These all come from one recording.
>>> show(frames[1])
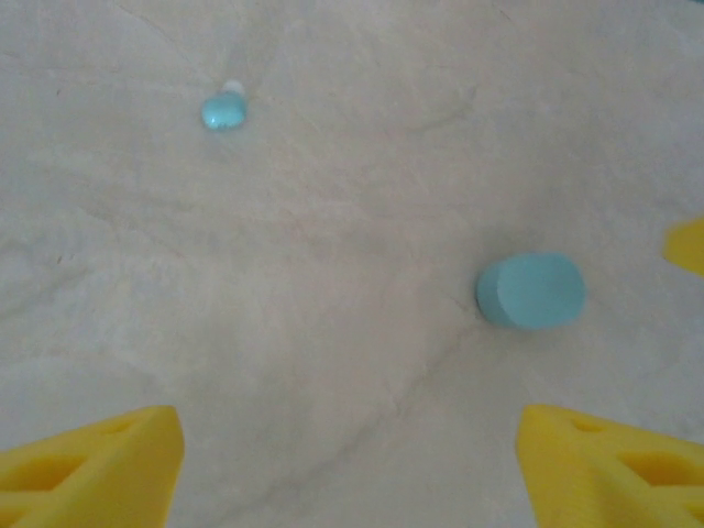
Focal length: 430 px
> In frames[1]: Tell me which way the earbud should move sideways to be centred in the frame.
Right
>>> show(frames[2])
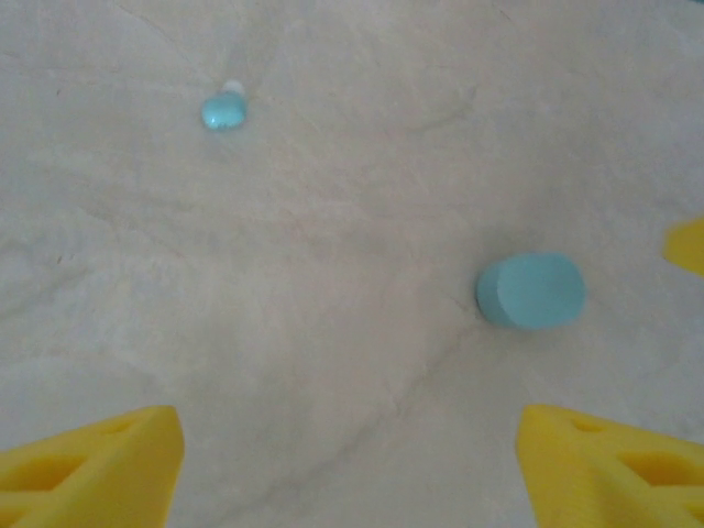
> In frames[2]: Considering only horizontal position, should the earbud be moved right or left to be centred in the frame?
Right
